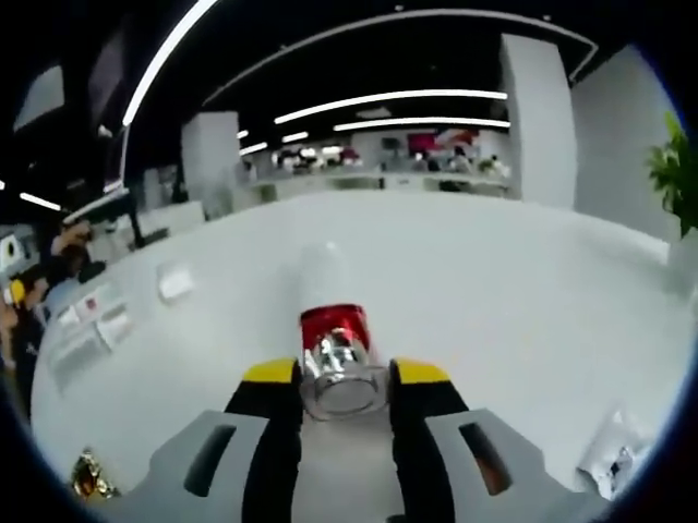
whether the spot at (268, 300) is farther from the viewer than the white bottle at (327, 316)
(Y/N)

Y

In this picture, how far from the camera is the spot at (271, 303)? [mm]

200 mm

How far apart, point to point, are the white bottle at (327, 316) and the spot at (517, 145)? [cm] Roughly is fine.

291 cm

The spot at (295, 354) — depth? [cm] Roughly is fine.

14 cm

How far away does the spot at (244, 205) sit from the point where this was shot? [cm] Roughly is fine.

354 cm

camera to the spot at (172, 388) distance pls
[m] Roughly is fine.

0.10 m

